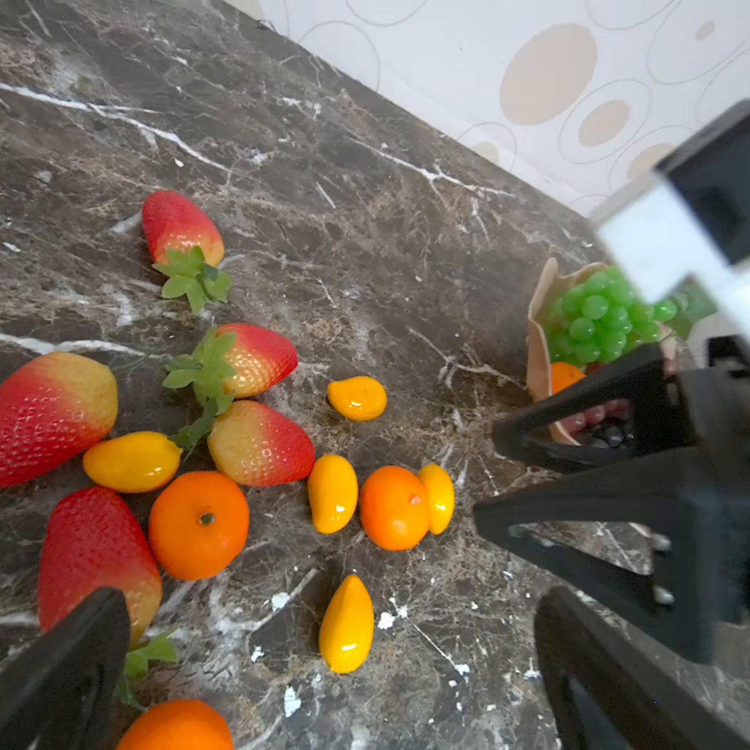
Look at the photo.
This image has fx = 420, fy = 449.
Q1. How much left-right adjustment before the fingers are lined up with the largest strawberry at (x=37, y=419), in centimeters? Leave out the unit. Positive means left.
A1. 11.3

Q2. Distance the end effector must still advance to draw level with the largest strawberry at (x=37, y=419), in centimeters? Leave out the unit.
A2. 8.0

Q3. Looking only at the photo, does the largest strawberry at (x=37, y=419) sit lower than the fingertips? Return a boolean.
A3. false

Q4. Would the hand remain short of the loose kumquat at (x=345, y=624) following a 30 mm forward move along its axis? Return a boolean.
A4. true

